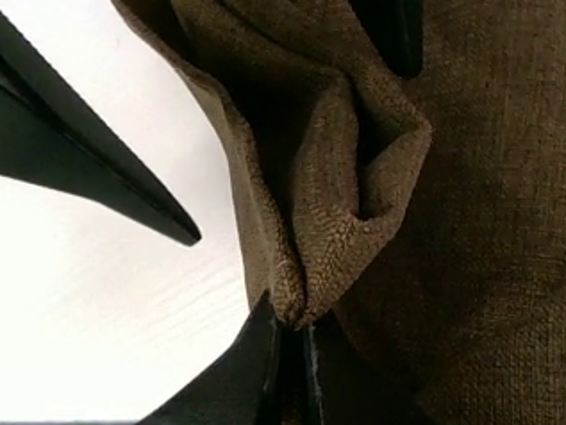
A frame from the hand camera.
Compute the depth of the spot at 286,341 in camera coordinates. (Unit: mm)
118 mm
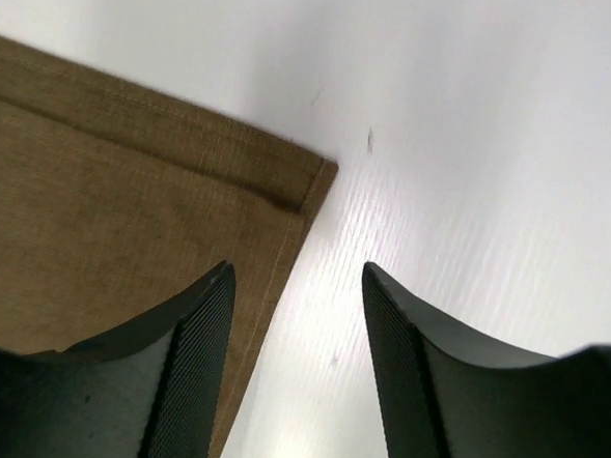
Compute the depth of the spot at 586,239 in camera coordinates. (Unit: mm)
218 mm
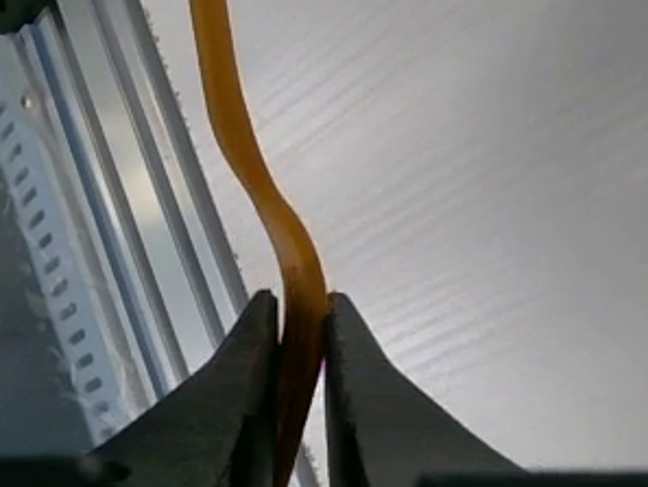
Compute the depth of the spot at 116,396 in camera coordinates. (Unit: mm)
357 mm
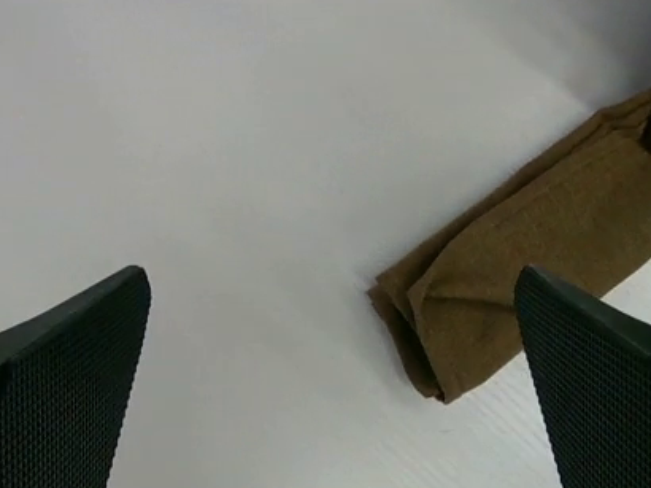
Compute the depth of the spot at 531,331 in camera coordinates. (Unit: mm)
149 mm
